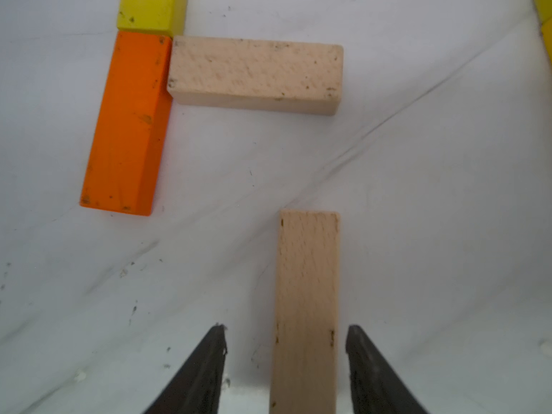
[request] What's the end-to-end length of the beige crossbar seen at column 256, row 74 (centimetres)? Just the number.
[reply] 8.6
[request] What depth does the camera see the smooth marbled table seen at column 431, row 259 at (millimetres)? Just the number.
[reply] 119
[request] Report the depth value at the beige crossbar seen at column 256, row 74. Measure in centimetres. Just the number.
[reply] 11.9
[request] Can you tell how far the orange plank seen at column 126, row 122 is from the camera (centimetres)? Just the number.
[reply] 11.6
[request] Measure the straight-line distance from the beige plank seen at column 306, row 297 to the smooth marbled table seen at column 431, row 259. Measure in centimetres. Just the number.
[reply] 6.7
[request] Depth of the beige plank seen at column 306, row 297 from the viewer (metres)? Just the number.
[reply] 0.103
